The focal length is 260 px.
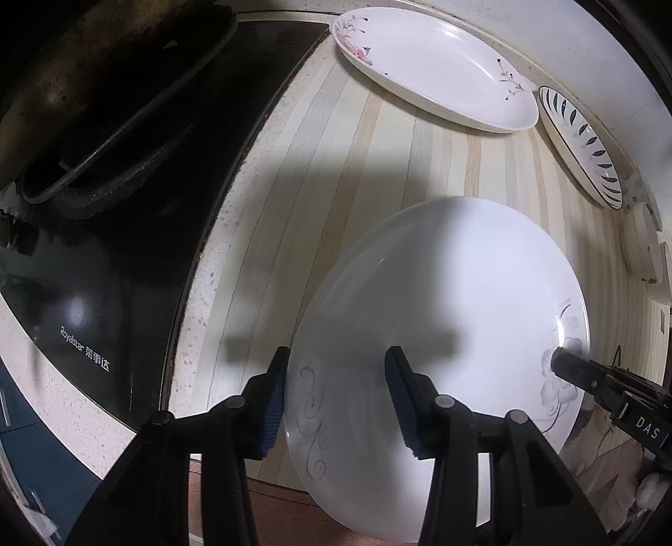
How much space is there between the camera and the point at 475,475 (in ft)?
0.139

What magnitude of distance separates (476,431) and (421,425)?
0.060 ft

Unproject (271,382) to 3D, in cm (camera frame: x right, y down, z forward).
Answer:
(-2.4, 3.8, 8.7)

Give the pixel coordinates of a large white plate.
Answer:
(441, 303)

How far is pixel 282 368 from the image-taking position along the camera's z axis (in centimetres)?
9.8

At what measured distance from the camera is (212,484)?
1.57 inches

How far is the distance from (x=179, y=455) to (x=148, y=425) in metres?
0.015

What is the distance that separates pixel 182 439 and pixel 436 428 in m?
0.080

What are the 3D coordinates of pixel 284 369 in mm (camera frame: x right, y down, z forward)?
(-22, 37, 100)

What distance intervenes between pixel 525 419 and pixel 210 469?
0.095 metres

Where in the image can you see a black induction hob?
(105, 294)

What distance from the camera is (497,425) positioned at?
0.205ft

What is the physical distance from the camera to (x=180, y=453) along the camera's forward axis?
5.4 cm

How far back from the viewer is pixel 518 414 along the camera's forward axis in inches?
2.45

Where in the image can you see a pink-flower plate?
[433,72]

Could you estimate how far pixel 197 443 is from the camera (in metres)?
0.059

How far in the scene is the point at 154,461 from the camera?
43mm

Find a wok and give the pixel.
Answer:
[84,84]

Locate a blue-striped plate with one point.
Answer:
(584,143)
